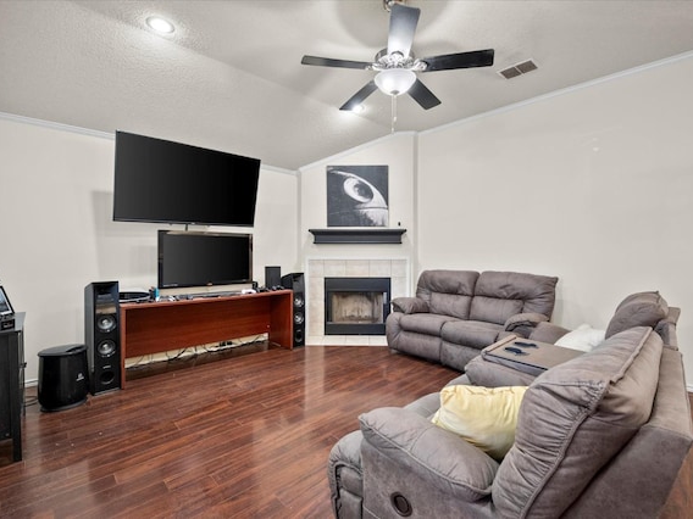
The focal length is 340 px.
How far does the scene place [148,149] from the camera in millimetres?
3250

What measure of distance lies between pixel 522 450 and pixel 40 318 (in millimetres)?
4031

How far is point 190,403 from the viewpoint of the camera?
2.83 metres

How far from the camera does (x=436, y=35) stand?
8.59 feet

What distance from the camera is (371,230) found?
186 inches

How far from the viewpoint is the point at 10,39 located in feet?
7.92

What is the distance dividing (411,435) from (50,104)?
3879 mm

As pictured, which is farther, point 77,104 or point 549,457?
point 77,104

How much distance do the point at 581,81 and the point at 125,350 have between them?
5.20m

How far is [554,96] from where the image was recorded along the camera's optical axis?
3591mm

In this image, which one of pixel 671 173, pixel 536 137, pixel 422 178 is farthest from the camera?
pixel 422 178

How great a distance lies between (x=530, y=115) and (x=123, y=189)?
14.2ft

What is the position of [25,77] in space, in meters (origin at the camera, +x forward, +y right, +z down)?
(2.72, -2.49, -1.42)

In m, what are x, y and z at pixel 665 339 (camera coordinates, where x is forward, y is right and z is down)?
(1.64, 1.62, 0.40)

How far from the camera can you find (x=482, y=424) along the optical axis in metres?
1.10

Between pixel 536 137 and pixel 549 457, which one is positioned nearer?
pixel 549 457

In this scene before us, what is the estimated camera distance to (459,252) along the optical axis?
441 cm

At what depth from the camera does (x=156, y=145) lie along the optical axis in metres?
3.30

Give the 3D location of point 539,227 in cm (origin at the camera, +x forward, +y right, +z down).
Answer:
(374, 220, -37)

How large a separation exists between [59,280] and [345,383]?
2883mm

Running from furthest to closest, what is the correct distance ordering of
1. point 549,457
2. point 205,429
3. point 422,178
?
point 422,178
point 205,429
point 549,457

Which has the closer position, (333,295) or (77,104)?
(77,104)

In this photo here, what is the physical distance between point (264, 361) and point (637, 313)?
339 cm
